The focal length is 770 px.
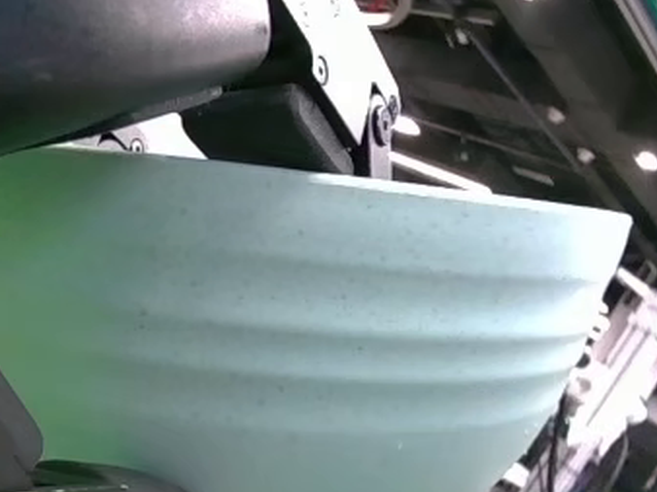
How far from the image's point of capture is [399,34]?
527.5 centimetres

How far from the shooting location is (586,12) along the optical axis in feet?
13.861

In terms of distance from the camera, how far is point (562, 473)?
249.4 cm

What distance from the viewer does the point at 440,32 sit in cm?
503.8

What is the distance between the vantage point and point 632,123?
15.189 feet

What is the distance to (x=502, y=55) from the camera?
4724 mm

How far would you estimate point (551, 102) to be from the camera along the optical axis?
494.7 centimetres

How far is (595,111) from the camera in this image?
4.559 metres

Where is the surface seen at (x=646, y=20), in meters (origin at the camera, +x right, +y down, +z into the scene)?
(1.466, -1.041, 3.611)

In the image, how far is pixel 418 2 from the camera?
4.753 m
